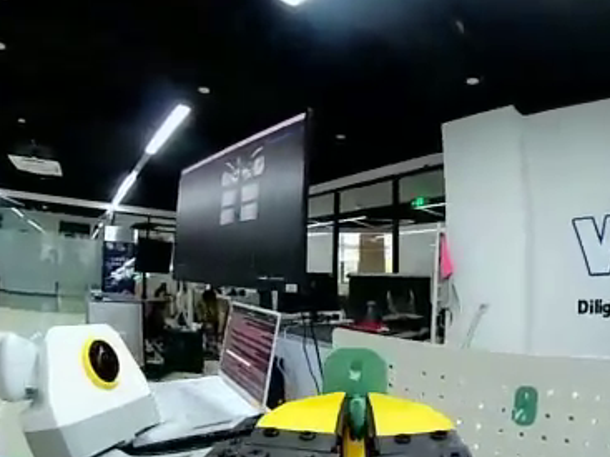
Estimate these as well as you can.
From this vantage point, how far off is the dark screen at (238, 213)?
Around 0.81 m.

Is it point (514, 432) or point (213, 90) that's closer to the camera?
Point (514, 432).

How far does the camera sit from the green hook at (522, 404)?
Roughly 0.27 m.

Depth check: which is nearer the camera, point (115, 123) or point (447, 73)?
That would be point (447, 73).

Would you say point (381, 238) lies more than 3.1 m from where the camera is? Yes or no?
yes

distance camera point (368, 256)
It's roughly 4.39 m from the lens.

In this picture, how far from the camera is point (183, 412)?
The depth is 0.71 m.

